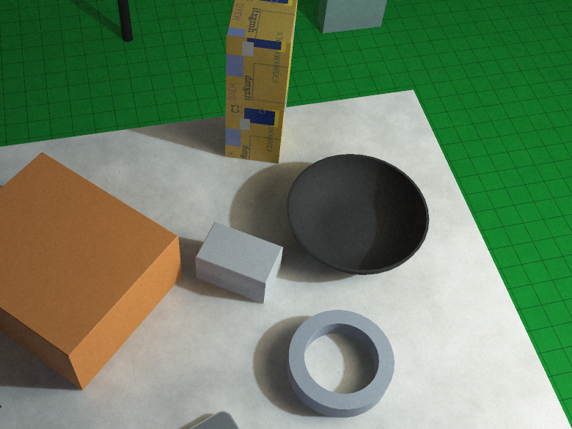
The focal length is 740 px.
**Question:** distance from camera to the point at (494, 344)? Roughly is fine.
**Answer:** 79 cm

**Question:** I want to know how far the box at (258, 75) is from the camera. Roughly is fine.
**Answer:** 79 cm

**Question:** I need to know: is the bowl at (357, 214) nearer the camera than the point at (172, 78) is?
**Answer:** Yep

**Question:** What is the depth value of the point at (94, 232)? Roughly is fine.
**Answer:** 74 cm

**Question:** Distance of the point at (370, 224) from the lens? Roughly is fine.
**Answer:** 86 cm

